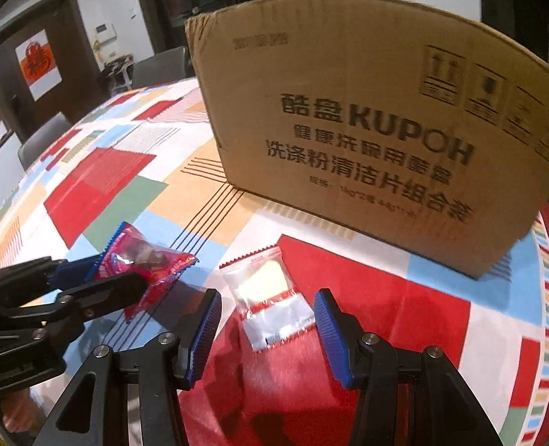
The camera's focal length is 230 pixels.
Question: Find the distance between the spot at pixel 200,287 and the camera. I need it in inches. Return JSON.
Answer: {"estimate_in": 6.0}

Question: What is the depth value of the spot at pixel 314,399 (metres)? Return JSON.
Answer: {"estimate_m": 0.100}

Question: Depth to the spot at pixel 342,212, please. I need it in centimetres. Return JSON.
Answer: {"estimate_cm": 15.7}

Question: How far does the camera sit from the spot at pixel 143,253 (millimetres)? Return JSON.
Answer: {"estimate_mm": 123}

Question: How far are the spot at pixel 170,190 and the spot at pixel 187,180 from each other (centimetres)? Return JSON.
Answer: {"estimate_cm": 2.1}

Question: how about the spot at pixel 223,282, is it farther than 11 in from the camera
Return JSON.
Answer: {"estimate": false}

